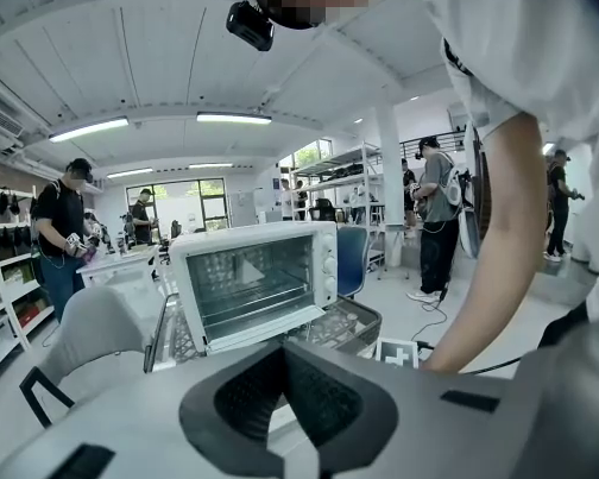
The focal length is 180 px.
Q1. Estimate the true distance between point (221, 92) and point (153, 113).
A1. 1.11 m

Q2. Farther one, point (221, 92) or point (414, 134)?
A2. point (414, 134)

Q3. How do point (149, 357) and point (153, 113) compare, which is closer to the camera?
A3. point (149, 357)

